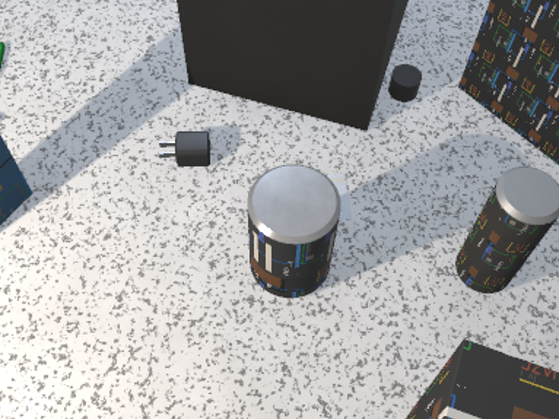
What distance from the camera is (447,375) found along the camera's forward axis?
14.25 inches

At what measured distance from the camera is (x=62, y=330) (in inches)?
22.56

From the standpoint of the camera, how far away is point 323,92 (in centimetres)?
66.6

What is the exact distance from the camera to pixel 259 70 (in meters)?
0.670

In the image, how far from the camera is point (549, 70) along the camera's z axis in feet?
2.022

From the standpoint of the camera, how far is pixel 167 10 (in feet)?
2.561

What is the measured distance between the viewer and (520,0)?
59.8 centimetres

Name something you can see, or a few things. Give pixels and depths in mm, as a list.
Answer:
- cap (405,82): 698 mm

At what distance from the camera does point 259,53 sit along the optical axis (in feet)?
2.130
